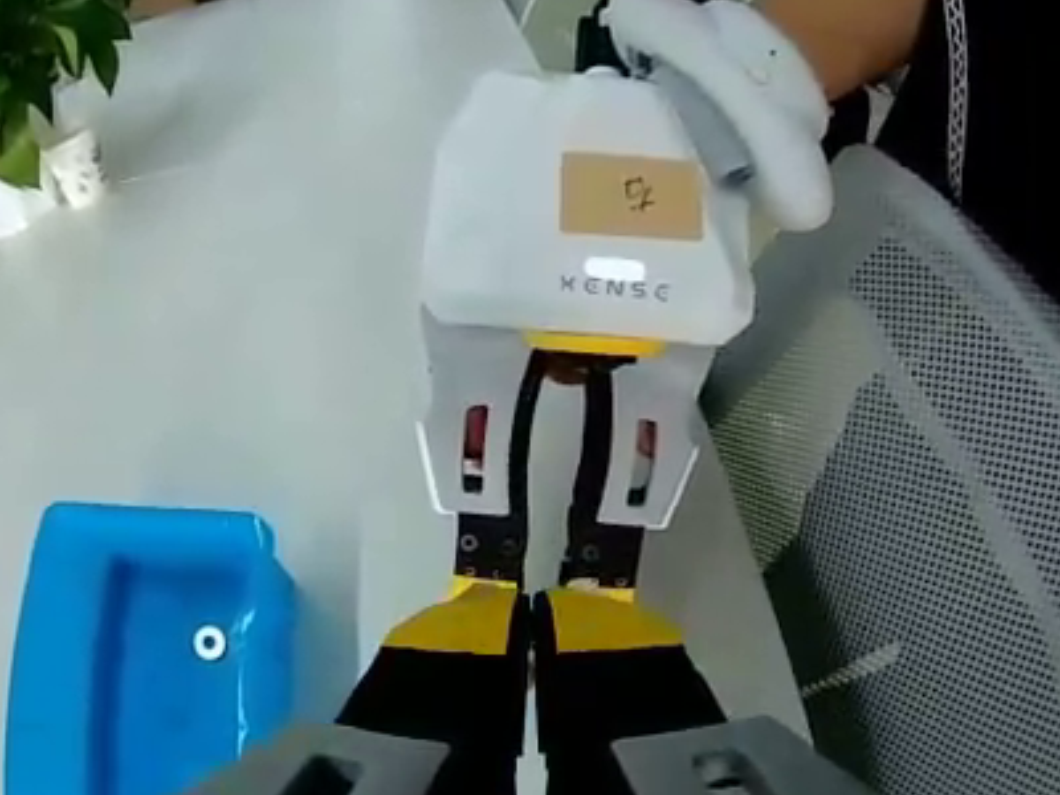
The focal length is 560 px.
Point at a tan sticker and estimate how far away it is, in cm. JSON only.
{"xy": [650, 197], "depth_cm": 9.3}
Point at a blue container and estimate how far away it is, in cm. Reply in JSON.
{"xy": [155, 629], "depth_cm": 18.8}
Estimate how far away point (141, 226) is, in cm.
40.7
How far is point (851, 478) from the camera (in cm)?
23.8
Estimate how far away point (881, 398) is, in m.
0.23
